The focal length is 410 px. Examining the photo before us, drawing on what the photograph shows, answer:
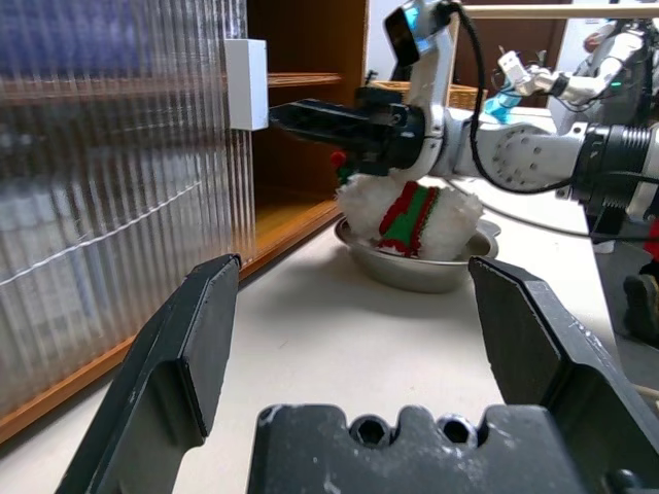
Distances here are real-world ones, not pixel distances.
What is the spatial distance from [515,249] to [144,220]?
35.3cm

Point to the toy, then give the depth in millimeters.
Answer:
[407, 211], 350 millimeters

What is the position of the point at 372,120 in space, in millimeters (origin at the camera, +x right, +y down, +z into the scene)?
(32, -96, 303)

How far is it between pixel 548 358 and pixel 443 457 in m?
0.030

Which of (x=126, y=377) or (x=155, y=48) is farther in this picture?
(x=155, y=48)

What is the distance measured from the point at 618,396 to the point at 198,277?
80 mm

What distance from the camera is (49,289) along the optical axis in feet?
0.669

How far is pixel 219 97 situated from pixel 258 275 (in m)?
0.157

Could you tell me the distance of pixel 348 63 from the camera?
45.6 cm

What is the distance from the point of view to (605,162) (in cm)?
28.6

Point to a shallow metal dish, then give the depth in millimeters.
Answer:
(417, 270), 324 millimeters

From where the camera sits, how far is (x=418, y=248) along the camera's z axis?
351mm

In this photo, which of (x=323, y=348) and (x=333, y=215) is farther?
(x=333, y=215)

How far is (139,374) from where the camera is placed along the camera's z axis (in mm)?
65

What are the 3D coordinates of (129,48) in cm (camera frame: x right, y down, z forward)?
(-10.8, -10.7, 21.5)

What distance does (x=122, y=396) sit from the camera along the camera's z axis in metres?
0.062

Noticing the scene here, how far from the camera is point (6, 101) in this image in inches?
6.83

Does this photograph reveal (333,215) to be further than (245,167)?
Yes

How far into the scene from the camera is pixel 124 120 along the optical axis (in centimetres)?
22.1
